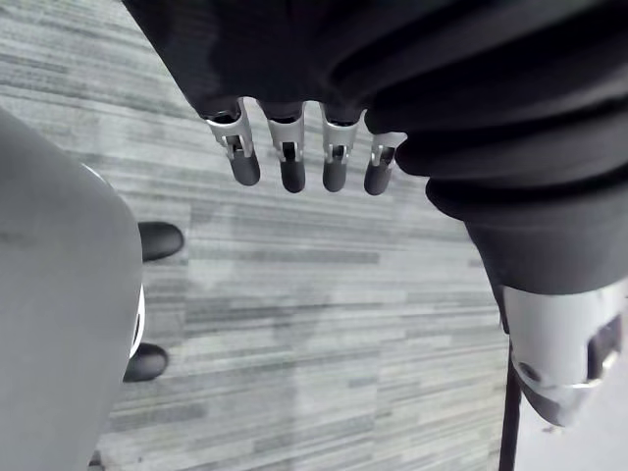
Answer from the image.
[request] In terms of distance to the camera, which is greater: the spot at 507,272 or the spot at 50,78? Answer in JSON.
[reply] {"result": "spot at 50,78"}
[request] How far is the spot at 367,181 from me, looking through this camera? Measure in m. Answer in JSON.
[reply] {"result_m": 0.172}
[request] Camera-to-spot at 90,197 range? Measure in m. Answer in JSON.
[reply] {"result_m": 0.136}
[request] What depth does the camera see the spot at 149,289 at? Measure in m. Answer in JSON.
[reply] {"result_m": 0.549}
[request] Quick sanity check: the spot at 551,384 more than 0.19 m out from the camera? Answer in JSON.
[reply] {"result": false}
